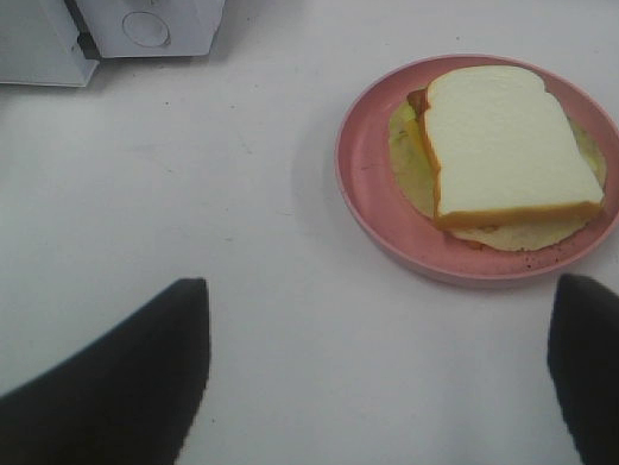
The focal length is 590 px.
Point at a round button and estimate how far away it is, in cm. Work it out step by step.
Position in the image: (144, 27)
Edge pixels: (122, 29), (168, 29)
Span in the image = 168 - 122 = 46 px
Physical span ≈ 3.6 cm
Depth = focal length * physical span / span in the image = 590 * 3.6 / 46 = 46.2 cm
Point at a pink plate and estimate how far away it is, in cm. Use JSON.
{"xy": [405, 234], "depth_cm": 41.1}
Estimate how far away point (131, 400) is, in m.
0.085
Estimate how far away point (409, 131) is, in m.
0.441
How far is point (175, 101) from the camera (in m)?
0.504
